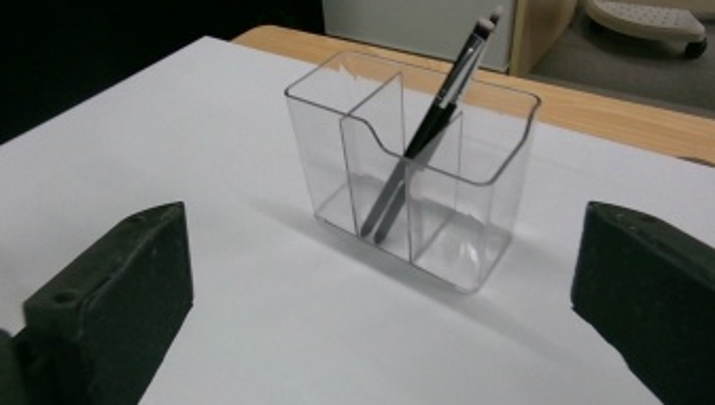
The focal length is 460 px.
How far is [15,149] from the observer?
1.423ft

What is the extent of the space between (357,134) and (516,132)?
0.281 feet

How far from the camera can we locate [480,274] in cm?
26.1

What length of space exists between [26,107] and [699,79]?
6.265 ft

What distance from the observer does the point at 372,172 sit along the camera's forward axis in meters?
0.25

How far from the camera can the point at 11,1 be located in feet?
3.30

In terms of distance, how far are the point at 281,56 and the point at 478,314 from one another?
15.19 inches

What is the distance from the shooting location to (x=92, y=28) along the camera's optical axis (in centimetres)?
117.2

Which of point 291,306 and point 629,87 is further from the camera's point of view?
point 629,87

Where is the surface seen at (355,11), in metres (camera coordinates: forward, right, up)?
(1.646, -0.008, 0.687)

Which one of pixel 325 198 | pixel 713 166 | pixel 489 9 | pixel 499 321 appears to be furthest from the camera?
pixel 489 9

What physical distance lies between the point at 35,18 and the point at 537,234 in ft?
4.11

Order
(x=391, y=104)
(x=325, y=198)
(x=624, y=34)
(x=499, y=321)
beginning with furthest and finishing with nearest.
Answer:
1. (x=624, y=34)
2. (x=325, y=198)
3. (x=391, y=104)
4. (x=499, y=321)

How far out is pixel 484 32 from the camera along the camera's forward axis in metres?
0.23

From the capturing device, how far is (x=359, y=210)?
286mm

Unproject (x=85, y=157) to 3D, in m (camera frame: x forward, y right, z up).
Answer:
(0.411, -0.250, 0.041)

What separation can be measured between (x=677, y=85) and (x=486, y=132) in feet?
4.95

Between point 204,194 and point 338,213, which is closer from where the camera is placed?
point 338,213

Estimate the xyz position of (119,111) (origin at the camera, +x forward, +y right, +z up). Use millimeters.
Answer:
(469, -248, 95)

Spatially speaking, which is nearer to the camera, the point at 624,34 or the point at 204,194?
the point at 204,194

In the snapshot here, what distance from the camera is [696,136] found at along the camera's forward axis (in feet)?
1.25

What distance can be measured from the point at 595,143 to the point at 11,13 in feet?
4.07

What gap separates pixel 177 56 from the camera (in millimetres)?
556
